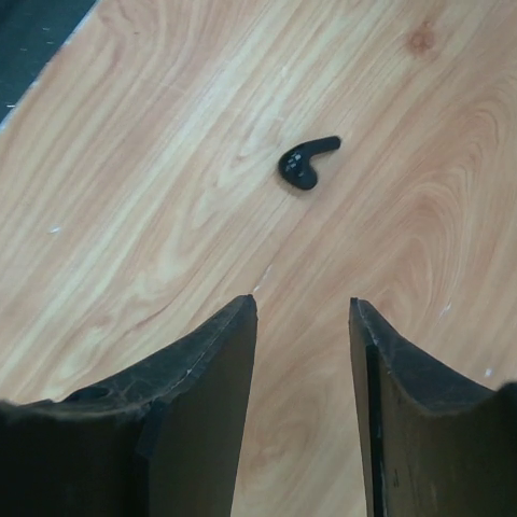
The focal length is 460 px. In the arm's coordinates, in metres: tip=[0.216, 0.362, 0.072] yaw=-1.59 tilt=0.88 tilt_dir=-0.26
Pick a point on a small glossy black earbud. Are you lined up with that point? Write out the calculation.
Small glossy black earbud: at (296, 169)
Spot straight below the gripper: (275, 293)
Gap right in the image ≈ 0.008 m
Gap up in the image ≈ 0.053 m
Image right, in the arm's axes = (cos(yaw), sin(yaw)) = (cos(-1.59), sin(-1.59)) = (-0.019, -1.000)
Image up, in the arm's axes = (-sin(yaw), cos(yaw)) = (1.000, -0.019)
Move = gap right × image right + gap up × image up = 0.008 × (-0.019, -1.000) + 0.053 × (1.000, -0.019) = (0.053, -0.009) m
New position = tip + move = (0.216, 0.362) + (0.053, -0.009) = (0.269, 0.353) m
Length of the move = √(0.053² + (-0.009)²) = 0.054 m
Lined up (within 0.02 m)? 0.054 ≥ 0.02, so no
